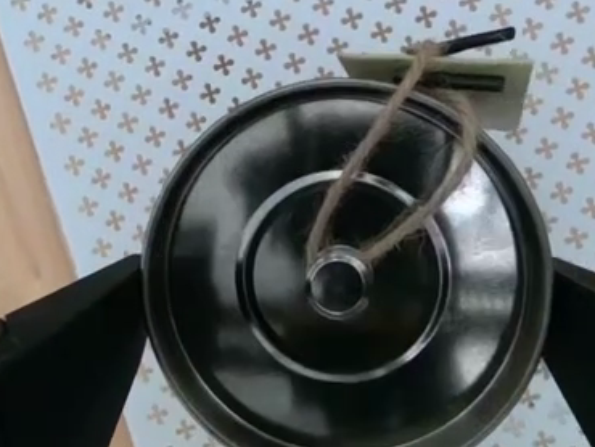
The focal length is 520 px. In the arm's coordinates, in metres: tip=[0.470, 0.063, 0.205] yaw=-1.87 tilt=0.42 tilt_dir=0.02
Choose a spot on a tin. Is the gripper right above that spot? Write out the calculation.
Tin: pixel (340, 283)
Going straight down, the gripper lands at: (343, 282)
Offset right in the picture ≈ 0.000 m
Offset up in the picture ≈ 0.003 m
Picture right, in the arm's axes = (cos(yaw), sin(yaw)) = (cos(-1.87), sin(-1.87)) = (-0.295, -0.956)
Picture up, in the arm's axes = (-sin(yaw), cos(yaw)) = (0.956, -0.295)
Move = offset right · picture right + offset up · picture up = 0.000 · (-0.295, -0.956) + 0.003 · (0.956, -0.295) = (0.003, -0.001) m
Goal = tip + move = (0.470, 0.063) + (0.003, -0.001) = (0.473, 0.062) m
Length of the move = √(0.003² + (-0.001)²) = 0.003 m
Lined up (within 0.02 m)? 0.003 < 0.02, so yes
